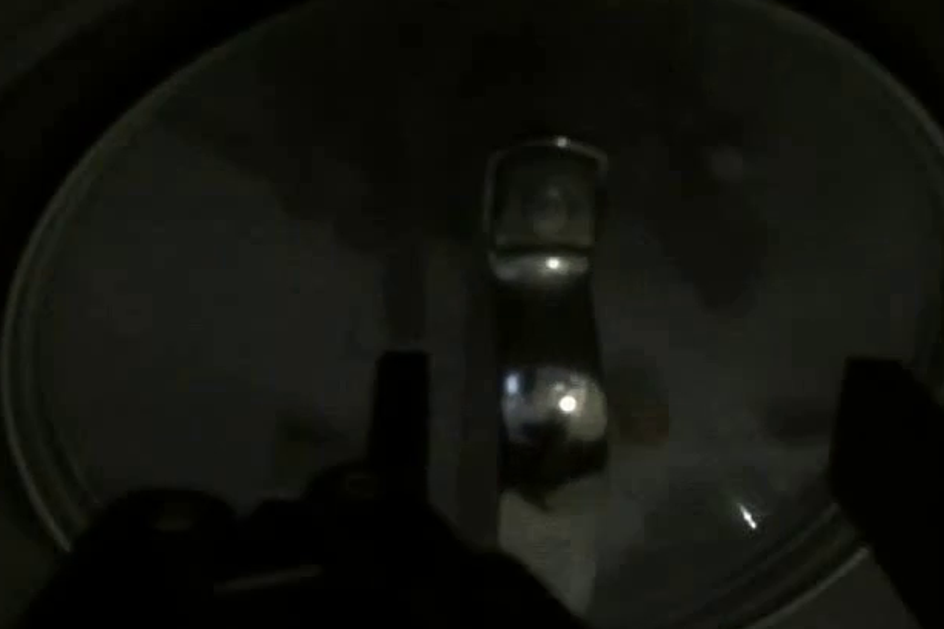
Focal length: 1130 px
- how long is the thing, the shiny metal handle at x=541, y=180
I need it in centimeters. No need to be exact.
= 5
